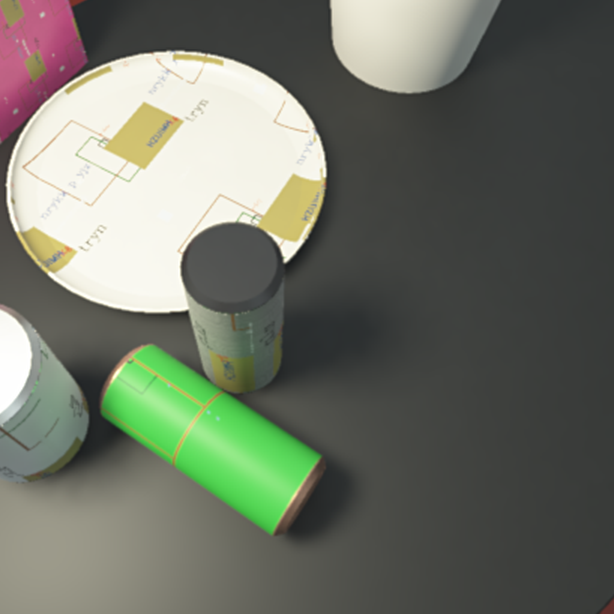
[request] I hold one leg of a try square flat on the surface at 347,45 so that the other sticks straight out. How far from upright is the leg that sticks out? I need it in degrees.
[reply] 83
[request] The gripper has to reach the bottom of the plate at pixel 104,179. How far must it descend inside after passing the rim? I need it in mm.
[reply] 13
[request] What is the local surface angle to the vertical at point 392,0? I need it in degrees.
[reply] 5
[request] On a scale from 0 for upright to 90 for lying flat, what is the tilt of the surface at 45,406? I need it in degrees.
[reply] 0
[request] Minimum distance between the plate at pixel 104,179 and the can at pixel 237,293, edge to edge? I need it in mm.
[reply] 10
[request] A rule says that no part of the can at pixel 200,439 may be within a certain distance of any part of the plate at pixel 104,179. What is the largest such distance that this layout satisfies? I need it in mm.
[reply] 30
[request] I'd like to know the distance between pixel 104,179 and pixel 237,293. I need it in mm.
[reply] 233
